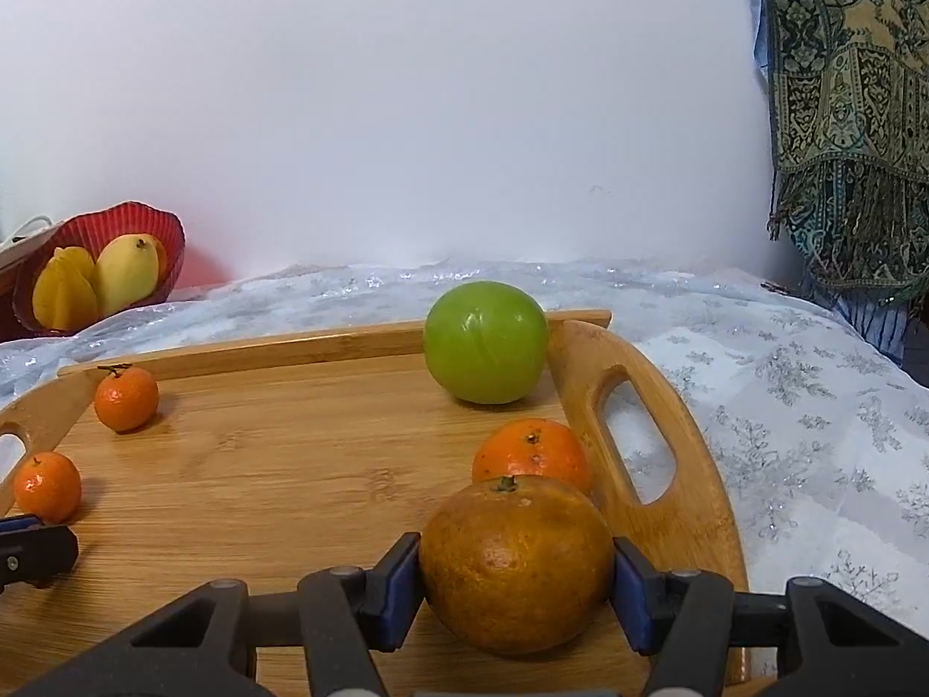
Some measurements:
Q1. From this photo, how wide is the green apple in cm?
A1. 5.8 centimeters

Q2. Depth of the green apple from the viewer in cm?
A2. 24.2 centimeters

